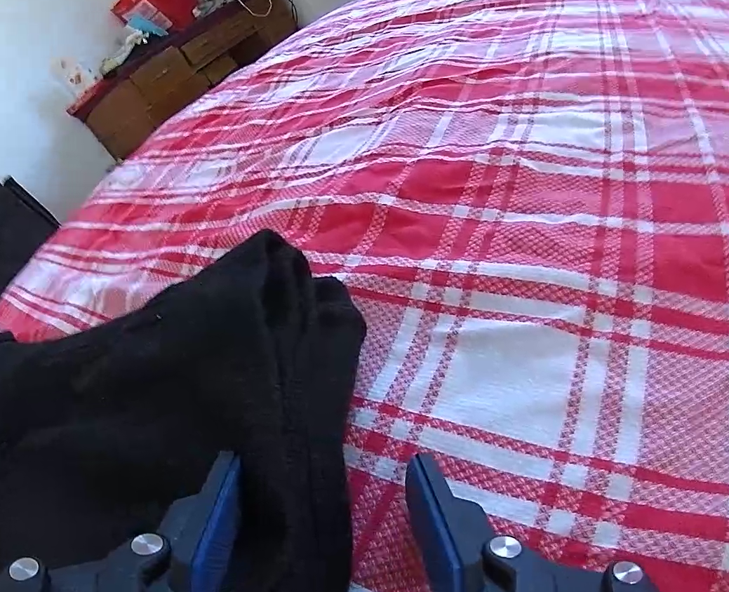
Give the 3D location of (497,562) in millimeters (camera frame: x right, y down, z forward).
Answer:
(26, 48, 66)

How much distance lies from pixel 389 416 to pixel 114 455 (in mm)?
103

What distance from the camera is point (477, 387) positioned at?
0.412ft

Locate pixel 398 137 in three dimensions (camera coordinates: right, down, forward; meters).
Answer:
(0.022, -0.098, 0.252)

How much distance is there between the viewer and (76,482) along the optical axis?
13.2 centimetres

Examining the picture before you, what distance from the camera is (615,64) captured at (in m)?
0.23

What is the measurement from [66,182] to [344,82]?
1.97 m

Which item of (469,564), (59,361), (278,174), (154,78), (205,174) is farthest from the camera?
(154,78)

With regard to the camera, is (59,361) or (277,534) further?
(59,361)

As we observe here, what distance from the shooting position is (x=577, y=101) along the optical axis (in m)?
0.21

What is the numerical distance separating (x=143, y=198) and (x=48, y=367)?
27.3 cm

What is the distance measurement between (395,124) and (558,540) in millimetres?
251

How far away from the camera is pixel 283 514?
0.10 meters

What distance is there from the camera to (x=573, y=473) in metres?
0.10

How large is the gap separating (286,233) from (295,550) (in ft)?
0.53

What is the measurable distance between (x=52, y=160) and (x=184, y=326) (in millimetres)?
2161

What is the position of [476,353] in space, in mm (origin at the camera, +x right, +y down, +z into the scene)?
(36, 18, 133)

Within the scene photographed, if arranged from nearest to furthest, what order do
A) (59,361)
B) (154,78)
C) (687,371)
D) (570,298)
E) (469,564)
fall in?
(469,564)
(687,371)
(570,298)
(59,361)
(154,78)

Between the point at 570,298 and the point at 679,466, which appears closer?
the point at 679,466

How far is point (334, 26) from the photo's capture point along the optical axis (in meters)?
0.71

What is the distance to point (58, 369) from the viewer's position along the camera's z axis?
0.16m

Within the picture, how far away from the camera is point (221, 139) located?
41.5 cm

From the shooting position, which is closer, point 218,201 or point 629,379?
point 629,379
